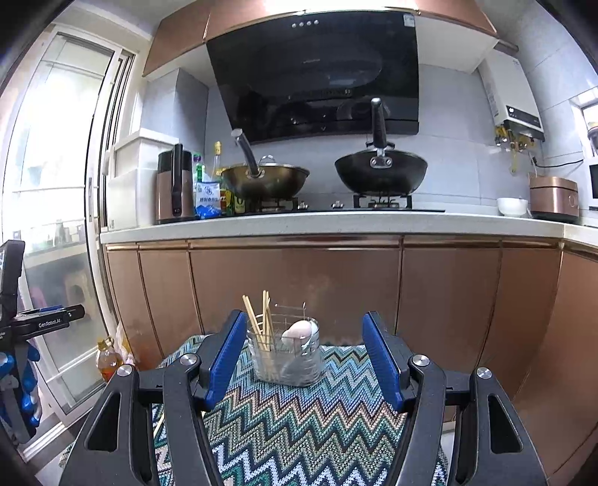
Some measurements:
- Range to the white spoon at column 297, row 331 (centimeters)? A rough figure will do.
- 39 cm
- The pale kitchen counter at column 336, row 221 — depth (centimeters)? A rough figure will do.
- 50 cm
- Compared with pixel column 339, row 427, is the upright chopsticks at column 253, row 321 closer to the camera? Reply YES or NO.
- NO
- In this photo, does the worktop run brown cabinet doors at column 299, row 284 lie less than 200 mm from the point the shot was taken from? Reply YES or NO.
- NO
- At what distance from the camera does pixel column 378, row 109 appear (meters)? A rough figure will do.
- 0.41 m
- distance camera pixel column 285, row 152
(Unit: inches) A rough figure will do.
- 42 in
